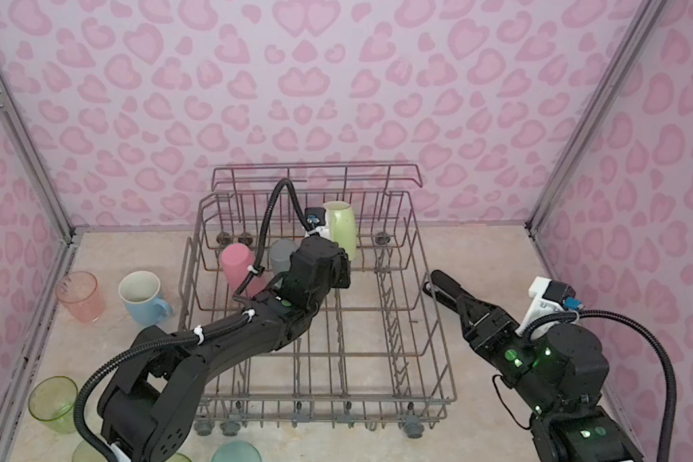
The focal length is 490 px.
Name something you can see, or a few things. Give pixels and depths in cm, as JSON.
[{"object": "transparent pink cup", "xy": [87, 297], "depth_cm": 99.1}]
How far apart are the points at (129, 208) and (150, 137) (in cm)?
22.5
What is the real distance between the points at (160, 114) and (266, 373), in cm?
57.9
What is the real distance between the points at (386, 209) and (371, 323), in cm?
25.8
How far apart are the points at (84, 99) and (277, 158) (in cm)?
42.0
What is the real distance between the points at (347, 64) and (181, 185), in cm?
46.5
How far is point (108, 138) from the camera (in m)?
1.067
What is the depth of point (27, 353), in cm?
106.0
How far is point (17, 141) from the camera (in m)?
1.031
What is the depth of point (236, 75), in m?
0.966
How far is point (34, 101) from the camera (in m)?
0.996
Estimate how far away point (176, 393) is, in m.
0.519
